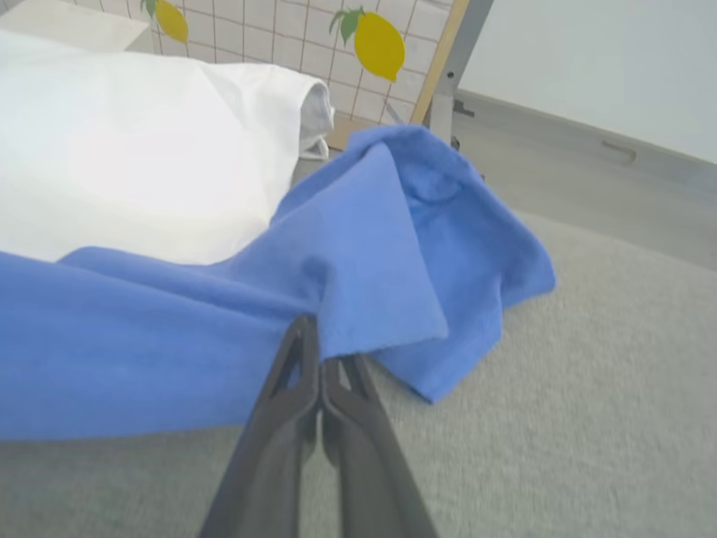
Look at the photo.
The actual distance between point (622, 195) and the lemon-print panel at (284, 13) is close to 741 mm.
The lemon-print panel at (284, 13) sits 675 mm from the camera.
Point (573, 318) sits 251 mm from the camera.
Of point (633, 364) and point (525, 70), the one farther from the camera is point (525, 70).
